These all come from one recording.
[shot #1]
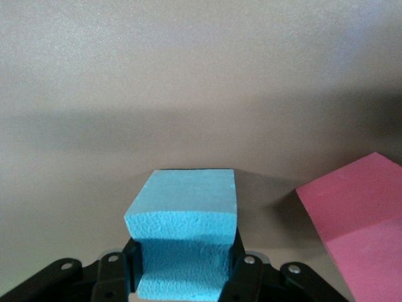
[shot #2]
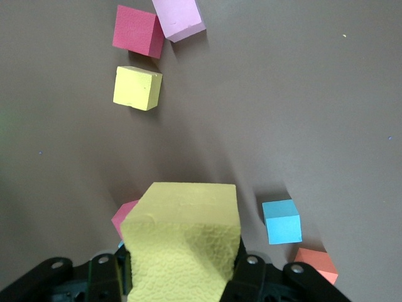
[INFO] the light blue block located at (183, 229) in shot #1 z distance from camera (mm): 125
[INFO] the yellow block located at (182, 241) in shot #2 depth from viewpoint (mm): 119
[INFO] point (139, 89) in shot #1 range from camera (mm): 166
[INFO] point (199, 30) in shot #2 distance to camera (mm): 399
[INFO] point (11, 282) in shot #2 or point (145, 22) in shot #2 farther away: point (11, 282) in shot #2
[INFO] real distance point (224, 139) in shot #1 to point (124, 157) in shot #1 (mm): 77
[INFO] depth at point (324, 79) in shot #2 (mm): 413
